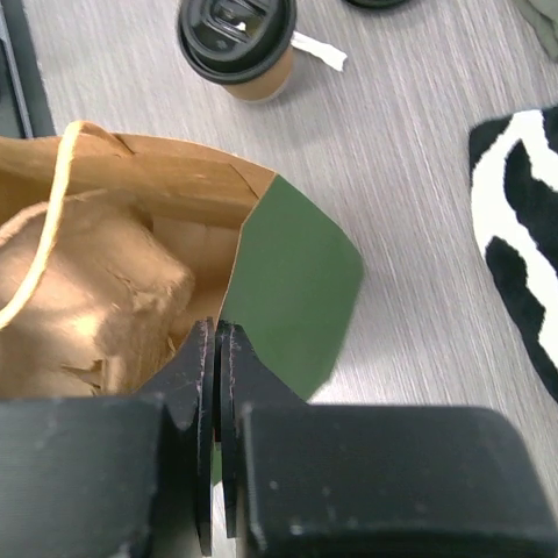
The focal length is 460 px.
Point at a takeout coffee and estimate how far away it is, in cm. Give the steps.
Pixel: (234, 41)
Edge pixels: (183, 50), (291, 50)
Size in the image = 291 - 183 = 108 px
Actual size: about 8.0 cm
Distance = focal length * actual size / size in the image = 460 * 8.0 / 108 = 34.1 cm
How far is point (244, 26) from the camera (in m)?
0.31
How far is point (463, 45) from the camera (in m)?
0.37
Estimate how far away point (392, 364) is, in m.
0.40
